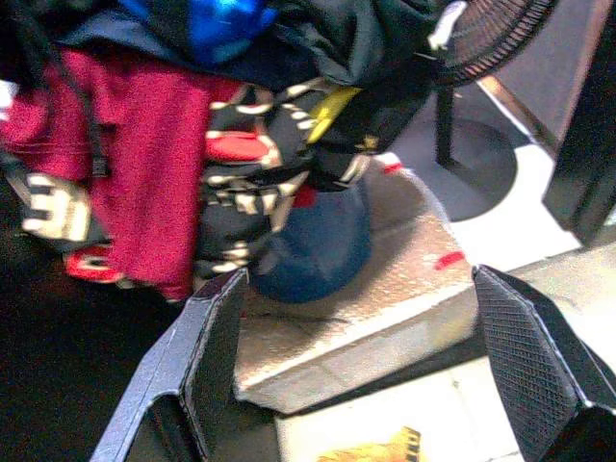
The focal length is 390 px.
Depth of pixel [576, 447] from the viewer?
From the lens, pixel [576, 447] is about 7.1cm away.
What's the range from the camera to pixel [392, 65]?
Measured from the camera, pixel [392, 65] is 29.7cm away.
What is the Euclidean distance between pixel [29, 141] and pixel [392, 65]?
The distance of pixel [29, 141] from pixel [392, 65] is about 27.6cm.
Distance to pixel [105, 286] exceeds distance to pixel [185, 340] by how much?
The additional distance from the camera to pixel [105, 286], beyond pixel [185, 340], is 29.1cm.
